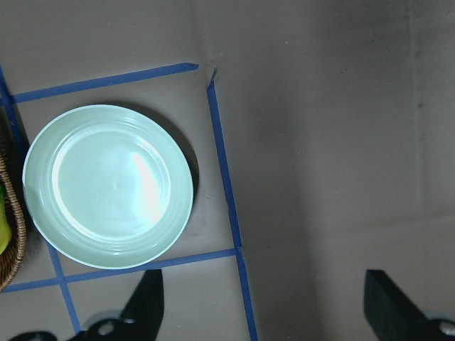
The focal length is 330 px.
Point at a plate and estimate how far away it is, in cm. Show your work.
Location: (106, 175)
Endpoints: (95, 105), (120, 268)
Size in pixels = √((120 − 95)² + (268 − 105)²) = 165 px
Real size ≈ 20.2 cm
Depth = focal length × real size ÷ size in pixels = 330 × 20.2 ÷ 165 = 40.4 cm
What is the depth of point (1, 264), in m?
0.40
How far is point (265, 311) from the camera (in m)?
0.46
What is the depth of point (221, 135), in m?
0.40
